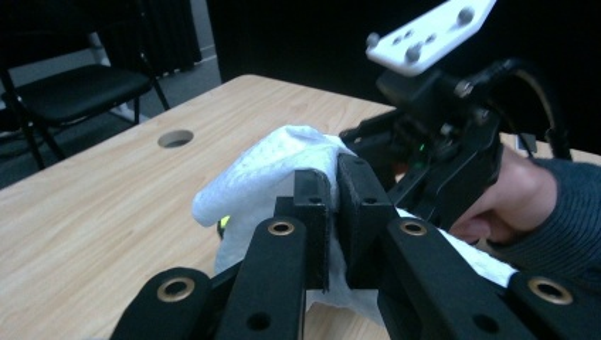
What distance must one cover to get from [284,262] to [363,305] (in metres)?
0.039

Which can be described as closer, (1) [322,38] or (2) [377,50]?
(2) [377,50]

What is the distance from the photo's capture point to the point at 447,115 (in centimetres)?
16.1

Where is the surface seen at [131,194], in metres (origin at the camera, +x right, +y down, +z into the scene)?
(-0.189, 0.028, 0.344)

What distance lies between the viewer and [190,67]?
234.5 cm

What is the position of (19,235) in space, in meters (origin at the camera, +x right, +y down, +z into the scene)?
(-0.277, 0.066, 0.301)

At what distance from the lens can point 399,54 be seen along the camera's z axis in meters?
0.152

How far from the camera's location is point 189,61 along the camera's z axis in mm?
2297

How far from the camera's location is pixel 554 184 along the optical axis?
0.597 feet

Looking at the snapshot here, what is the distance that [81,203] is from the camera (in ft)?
1.101

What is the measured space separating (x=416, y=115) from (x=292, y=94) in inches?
16.02

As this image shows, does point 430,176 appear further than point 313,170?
Yes

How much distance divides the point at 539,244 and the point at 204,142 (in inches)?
14.89

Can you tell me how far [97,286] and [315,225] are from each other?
0.259m

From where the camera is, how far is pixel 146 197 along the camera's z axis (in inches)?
13.40

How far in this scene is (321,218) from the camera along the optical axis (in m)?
0.078

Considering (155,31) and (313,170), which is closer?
(313,170)
